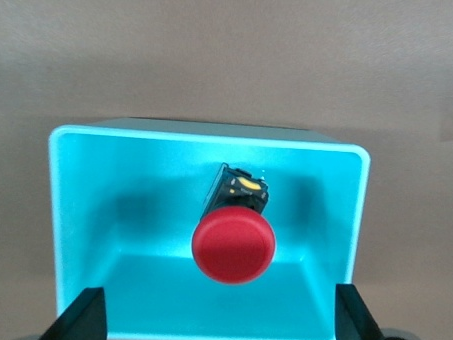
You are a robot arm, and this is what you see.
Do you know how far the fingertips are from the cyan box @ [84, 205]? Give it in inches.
4

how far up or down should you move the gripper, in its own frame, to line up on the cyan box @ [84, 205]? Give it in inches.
1 up

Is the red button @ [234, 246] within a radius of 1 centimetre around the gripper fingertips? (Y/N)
N

